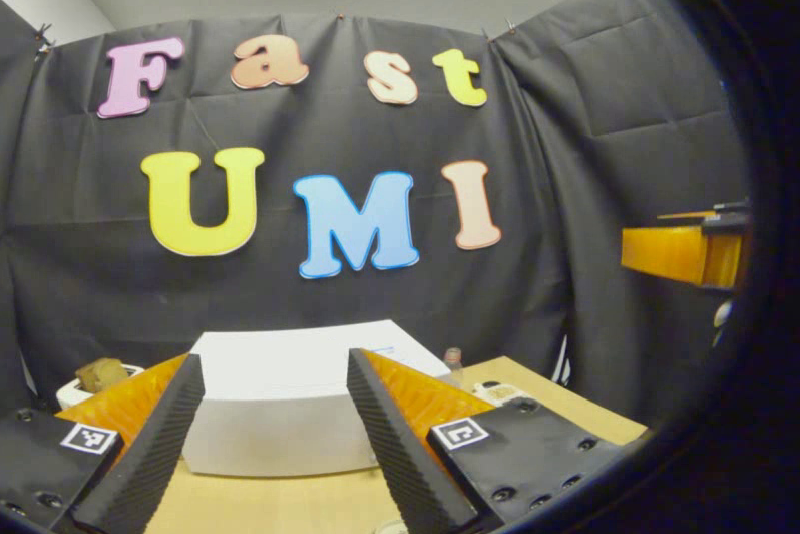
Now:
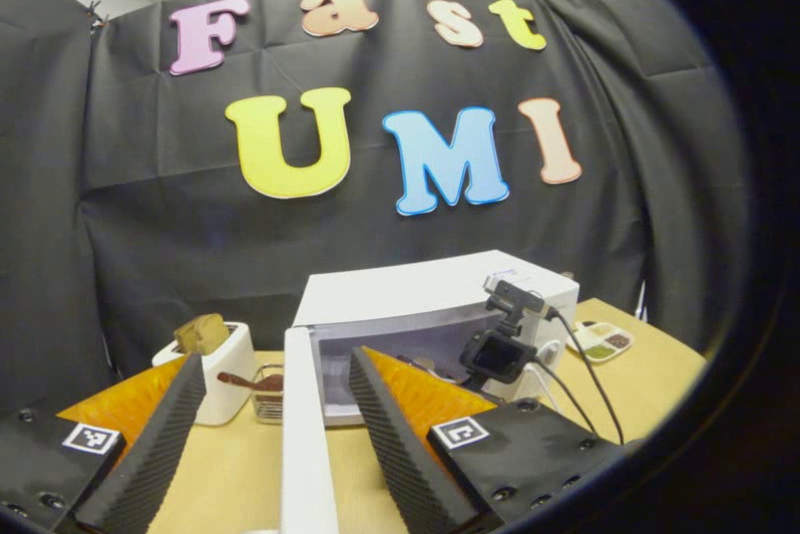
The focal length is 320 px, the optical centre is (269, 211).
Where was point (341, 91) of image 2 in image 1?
[255, 152]
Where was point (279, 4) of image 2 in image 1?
[213, 49]
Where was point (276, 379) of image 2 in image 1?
hidden
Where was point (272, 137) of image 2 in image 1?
[182, 194]
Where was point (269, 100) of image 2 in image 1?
[184, 156]
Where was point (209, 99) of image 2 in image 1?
[129, 147]
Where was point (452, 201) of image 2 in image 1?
[357, 266]
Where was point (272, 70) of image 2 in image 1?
[192, 123]
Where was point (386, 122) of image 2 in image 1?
[297, 186]
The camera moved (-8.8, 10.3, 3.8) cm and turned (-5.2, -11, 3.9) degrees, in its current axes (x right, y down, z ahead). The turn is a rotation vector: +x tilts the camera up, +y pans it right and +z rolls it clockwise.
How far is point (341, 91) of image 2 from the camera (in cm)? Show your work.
Same point in image 1: (255, 152)
Lens distortion: too large to triangulate
Depth by eye ≈ 83.9 cm
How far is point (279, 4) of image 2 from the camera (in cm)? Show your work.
Same point in image 1: (213, 49)
Lens distortion: too large to triangulate
Depth by eye ≈ 90.7 cm
